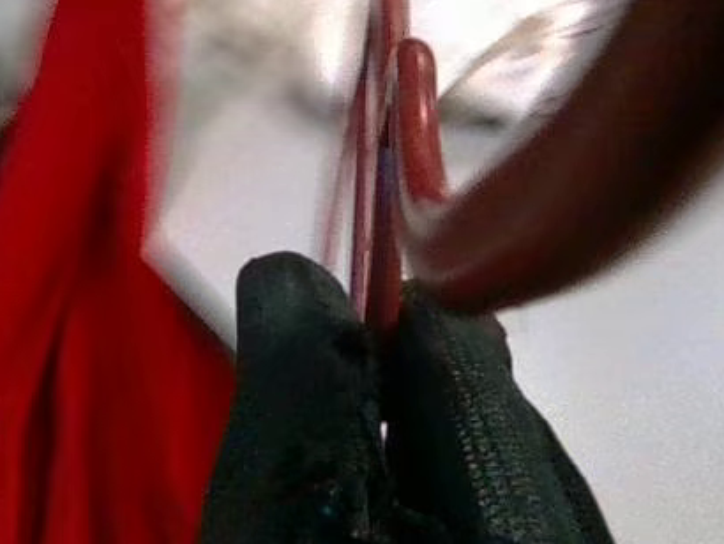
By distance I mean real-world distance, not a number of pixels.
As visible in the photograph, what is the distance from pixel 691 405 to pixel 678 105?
0.798 feet

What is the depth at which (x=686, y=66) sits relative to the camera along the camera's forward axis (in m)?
0.066

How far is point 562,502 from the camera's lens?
0.209 feet

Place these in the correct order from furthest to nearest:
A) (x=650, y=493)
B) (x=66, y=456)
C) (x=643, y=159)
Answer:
(x=66, y=456), (x=650, y=493), (x=643, y=159)

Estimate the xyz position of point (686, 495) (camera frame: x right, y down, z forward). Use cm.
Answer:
(10.7, 7.4, 24.9)

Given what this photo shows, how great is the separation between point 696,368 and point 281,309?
10.29 inches

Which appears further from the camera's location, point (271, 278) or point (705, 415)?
point (705, 415)

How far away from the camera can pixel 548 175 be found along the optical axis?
0.068 meters

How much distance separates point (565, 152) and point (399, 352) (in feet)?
0.088

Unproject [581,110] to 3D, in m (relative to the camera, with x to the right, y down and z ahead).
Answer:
(0.020, -0.015, 0.068)

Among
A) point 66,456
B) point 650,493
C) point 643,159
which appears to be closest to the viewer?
point 643,159

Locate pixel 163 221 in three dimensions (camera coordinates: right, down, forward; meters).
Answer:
(-0.088, -0.022, 0.309)

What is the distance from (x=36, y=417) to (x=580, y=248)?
0.317 metres

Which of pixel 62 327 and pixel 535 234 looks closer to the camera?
pixel 535 234

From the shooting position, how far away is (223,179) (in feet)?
1.071

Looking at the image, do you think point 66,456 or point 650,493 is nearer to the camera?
point 650,493

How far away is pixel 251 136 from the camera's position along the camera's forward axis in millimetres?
356

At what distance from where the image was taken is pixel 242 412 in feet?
0.221

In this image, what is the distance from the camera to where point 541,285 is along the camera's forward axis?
7.1 cm

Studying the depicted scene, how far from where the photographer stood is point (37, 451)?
1.087ft

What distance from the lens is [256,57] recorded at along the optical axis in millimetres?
405
